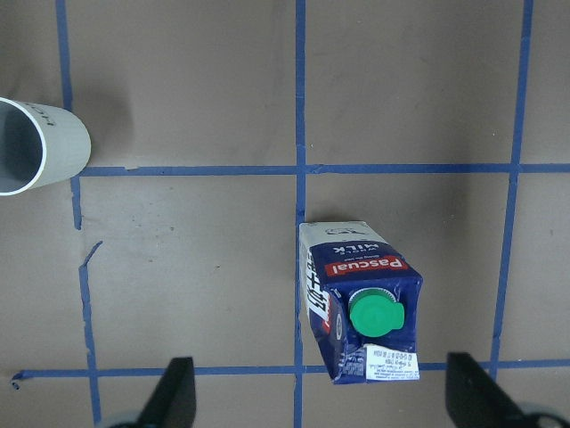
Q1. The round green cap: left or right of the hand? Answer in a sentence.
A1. With the gripper as reference, the round green cap sits to the right.

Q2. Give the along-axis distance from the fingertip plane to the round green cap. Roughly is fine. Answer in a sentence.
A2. Along where the gripper points, the separation between its tips and the round green cap is 12 centimeters.

